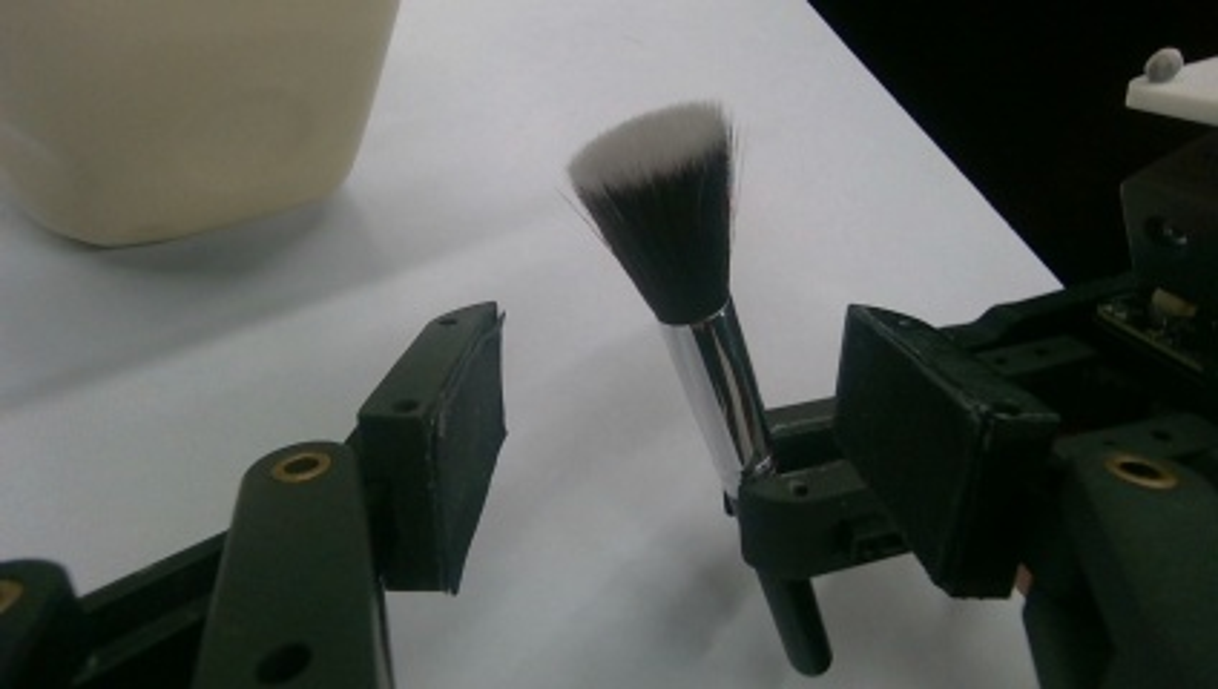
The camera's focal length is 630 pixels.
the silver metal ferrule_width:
1.2 centimetres
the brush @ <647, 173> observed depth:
9.4 centimetres
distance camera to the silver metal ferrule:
11.0 centimetres
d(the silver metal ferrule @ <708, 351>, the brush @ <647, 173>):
3.4 centimetres
